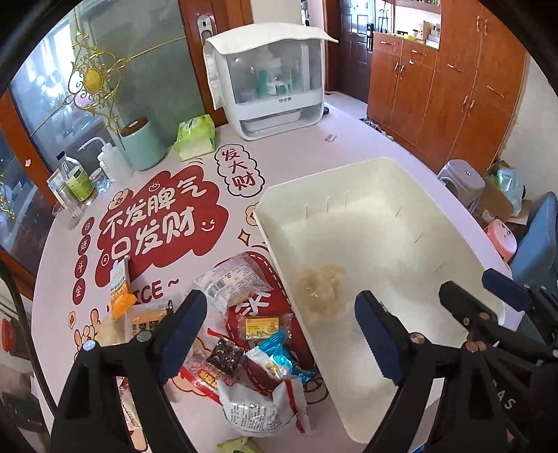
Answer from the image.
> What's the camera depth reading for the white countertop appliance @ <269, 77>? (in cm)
39.9 cm.
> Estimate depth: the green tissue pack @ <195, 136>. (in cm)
45.7 cm.
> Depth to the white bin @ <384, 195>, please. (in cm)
34.6 cm.
